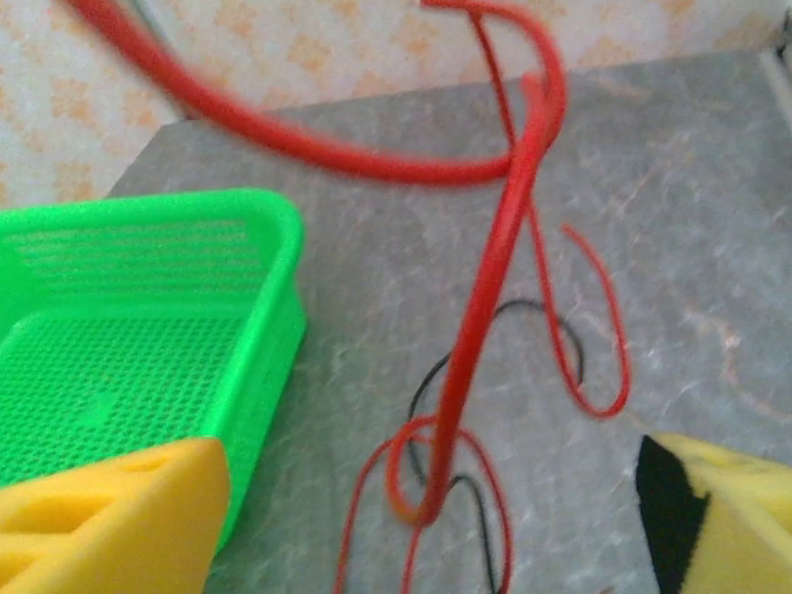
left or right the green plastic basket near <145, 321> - left
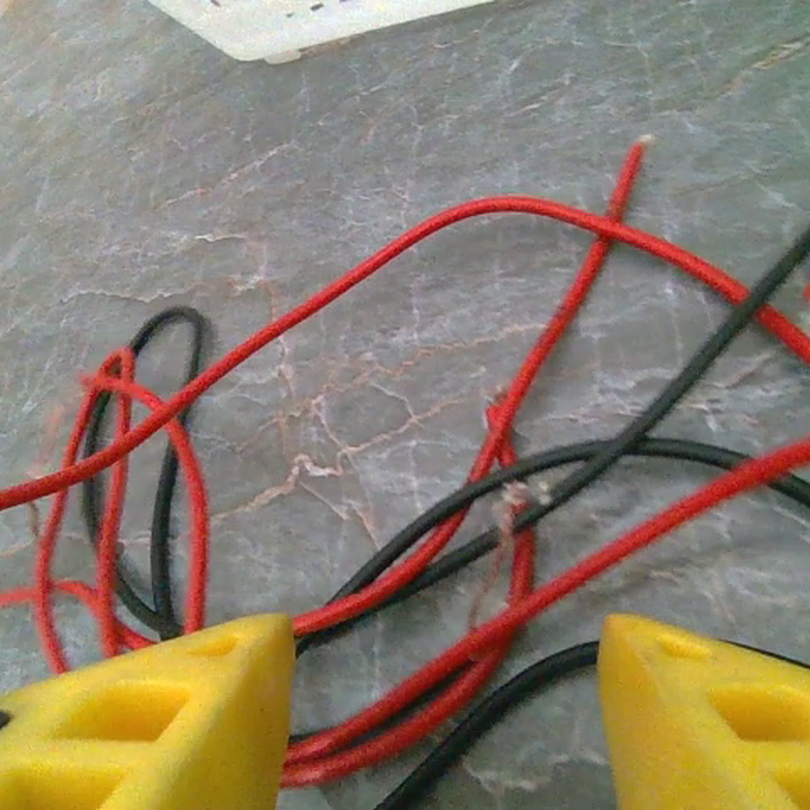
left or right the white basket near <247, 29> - left
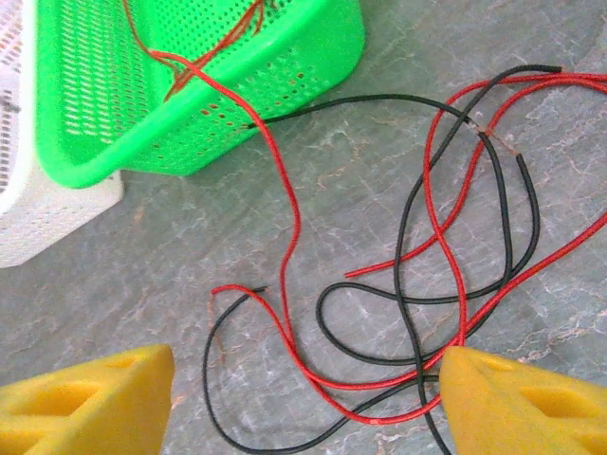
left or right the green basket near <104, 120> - left
